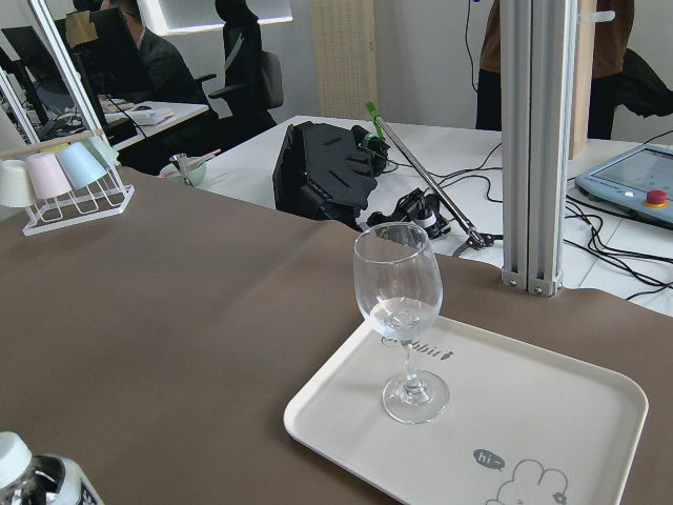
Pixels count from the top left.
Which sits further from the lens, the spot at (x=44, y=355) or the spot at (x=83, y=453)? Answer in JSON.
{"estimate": "spot at (x=44, y=355)"}
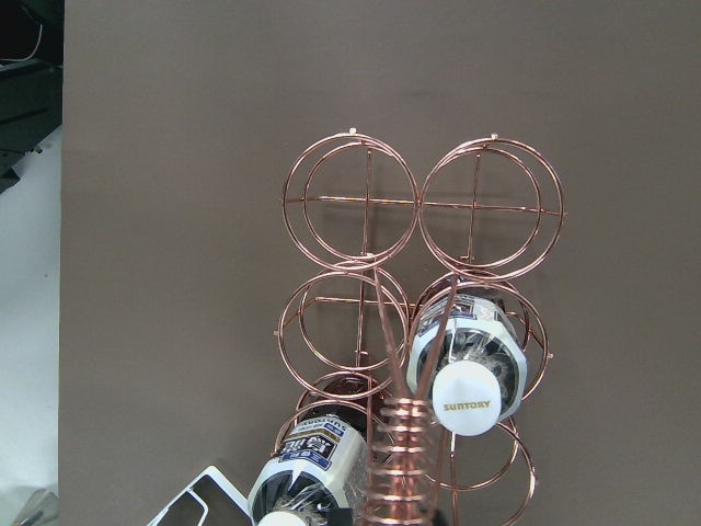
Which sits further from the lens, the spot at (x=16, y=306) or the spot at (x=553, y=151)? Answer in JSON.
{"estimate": "spot at (x=16, y=306)"}
